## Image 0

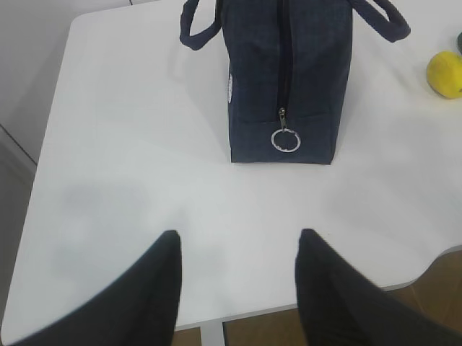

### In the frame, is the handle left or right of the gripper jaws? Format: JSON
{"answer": "right"}

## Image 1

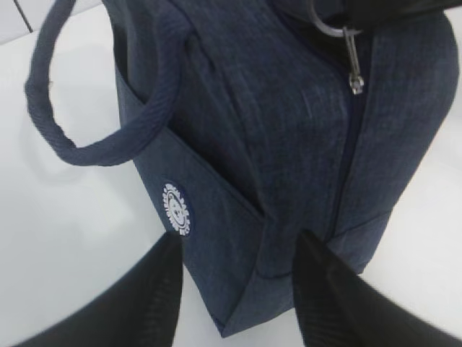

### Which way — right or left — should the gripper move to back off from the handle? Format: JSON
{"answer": "right"}

